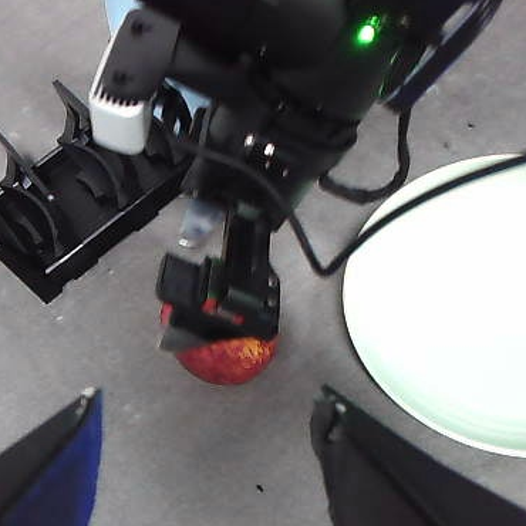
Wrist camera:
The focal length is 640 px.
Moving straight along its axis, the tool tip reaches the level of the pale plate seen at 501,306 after 10.2in.
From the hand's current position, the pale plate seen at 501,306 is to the right.
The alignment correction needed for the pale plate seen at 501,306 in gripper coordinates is 7.2in to the right and 3.4in down.
